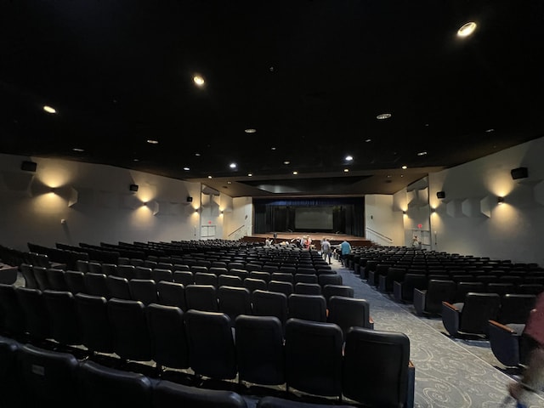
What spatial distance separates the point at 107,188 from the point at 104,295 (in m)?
10.7

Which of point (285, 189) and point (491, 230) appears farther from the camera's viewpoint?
point (285, 189)

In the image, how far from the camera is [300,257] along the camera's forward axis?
9172 mm

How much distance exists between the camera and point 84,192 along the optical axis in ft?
38.6

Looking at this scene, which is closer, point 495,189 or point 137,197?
point 495,189

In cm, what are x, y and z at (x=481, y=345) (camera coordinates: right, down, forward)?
(320, 216, 365)

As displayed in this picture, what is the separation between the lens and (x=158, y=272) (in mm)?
4777

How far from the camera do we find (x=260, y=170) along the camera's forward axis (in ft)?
44.5

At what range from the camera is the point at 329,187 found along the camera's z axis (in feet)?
63.3

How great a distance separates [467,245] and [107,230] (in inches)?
704

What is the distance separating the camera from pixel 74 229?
37.4 feet

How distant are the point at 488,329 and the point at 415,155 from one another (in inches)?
307

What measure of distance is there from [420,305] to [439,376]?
7.92 feet

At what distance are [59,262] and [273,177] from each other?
1140 centimetres

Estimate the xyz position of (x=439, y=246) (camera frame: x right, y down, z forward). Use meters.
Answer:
(9.29, 2.34, 13.30)

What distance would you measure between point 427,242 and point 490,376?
14.1 metres

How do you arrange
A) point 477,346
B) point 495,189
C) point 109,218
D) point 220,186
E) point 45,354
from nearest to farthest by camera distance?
1. point 45,354
2. point 477,346
3. point 495,189
4. point 109,218
5. point 220,186

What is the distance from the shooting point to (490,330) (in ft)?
10.3

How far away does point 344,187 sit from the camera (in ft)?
62.2

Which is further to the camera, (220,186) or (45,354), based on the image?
(220,186)

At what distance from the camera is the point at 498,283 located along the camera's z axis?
4.99 meters

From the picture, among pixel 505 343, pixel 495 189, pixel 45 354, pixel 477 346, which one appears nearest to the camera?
pixel 45 354

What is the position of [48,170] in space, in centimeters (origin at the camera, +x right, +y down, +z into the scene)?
(-995, -150, 1066)
